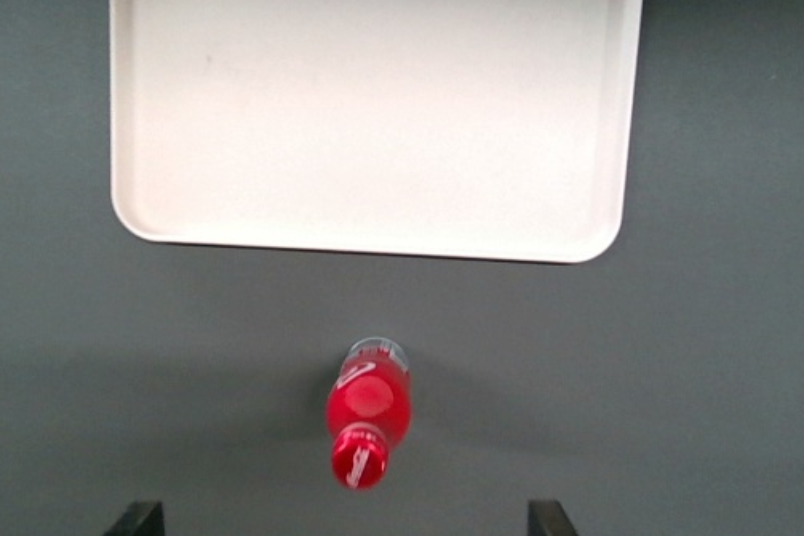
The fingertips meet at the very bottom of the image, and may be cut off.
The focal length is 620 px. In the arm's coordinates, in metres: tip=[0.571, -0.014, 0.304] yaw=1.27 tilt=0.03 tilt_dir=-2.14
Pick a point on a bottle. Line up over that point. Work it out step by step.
Bottle: at (371, 415)
Going straight down, the gripper lands at: (380, 321)
Error right in the image ~ 0.000 m
Error up in the image ~ -0.029 m
Image right, in the arm's axes = (cos(yaw), sin(yaw)) = (cos(1.27), sin(1.27)) = (0.296, 0.955)
Image up, in the arm's axes = (-sin(yaw), cos(yaw)) = (-0.955, 0.296)
Move = error right * image right + error up * image up = 0.000 * (0.296, 0.955) + (-0.029) * (-0.955, 0.296) = (0.028, -0.009) m
Target = tip + move = (0.571, -0.014) + (0.028, -0.009) = (0.599, -0.023) m
Length of the move = sqrt(0.028**2 + (-0.009)**2) = 0.029 m
Lined up already (within 0.02 m)? 0.029 >= 0.02, so no
